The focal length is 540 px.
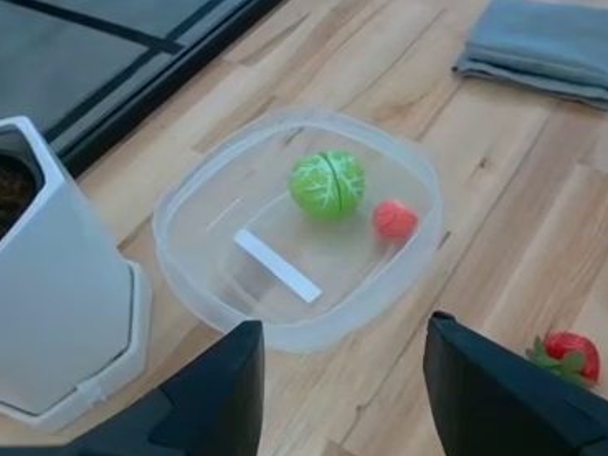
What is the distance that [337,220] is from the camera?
1.276 feet

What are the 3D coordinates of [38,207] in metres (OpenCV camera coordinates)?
(-0.124, -0.010, 0.246)

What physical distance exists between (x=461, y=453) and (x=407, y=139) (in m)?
0.373

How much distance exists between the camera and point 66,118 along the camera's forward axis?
208.4 cm

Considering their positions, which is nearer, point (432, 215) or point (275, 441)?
point (275, 441)

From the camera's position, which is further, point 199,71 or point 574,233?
point 199,71

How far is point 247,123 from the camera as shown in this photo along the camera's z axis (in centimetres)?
48.5

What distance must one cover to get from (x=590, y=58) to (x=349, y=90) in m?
0.198

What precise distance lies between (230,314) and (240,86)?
286 mm

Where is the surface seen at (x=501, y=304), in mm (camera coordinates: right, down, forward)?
(122, 48, 333)

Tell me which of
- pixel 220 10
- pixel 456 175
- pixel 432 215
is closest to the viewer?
pixel 432 215

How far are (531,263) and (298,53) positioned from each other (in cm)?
31.4

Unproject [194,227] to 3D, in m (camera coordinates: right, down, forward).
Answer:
(-0.081, 0.000, 0.393)

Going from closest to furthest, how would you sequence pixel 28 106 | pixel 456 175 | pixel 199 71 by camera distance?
pixel 456 175
pixel 199 71
pixel 28 106

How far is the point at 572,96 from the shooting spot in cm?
43.1

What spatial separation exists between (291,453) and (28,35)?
9.304 ft

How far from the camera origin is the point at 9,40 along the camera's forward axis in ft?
8.473

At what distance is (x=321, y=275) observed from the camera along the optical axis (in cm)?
36.2

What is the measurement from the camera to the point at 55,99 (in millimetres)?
2175

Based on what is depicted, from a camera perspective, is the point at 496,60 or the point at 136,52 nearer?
the point at 496,60

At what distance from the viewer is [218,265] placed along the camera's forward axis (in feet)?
1.254

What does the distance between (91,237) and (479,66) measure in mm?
347

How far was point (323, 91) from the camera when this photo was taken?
49.5 cm
